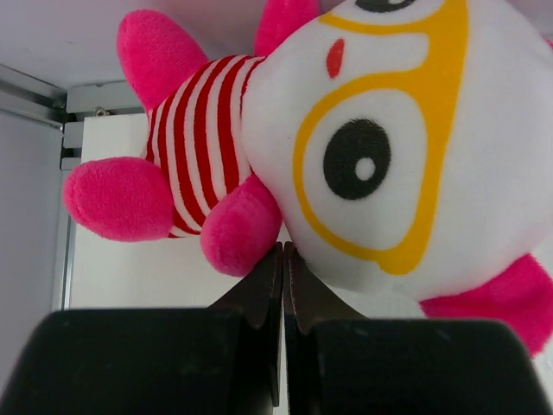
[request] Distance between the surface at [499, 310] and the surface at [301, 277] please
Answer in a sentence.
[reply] A string stretched from the surface at [499, 310] to the surface at [301, 277] would measure 5.8 centimeters.
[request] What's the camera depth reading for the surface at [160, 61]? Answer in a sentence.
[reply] The camera sees the surface at [160, 61] at a depth of 15.6 centimeters.
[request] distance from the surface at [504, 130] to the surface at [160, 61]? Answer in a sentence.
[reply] The segment joining the surface at [504, 130] and the surface at [160, 61] has a length of 14.2 centimeters.
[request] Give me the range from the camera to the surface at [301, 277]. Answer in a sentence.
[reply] The z-distance from the camera to the surface at [301, 277] is 10.0 centimeters.
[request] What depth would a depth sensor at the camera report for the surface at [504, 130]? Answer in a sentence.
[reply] Along the camera's viewing axis, the surface at [504, 130] is 8.9 centimeters out.
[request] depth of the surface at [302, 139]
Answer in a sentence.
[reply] The camera sees the surface at [302, 139] at a depth of 10.8 centimeters.
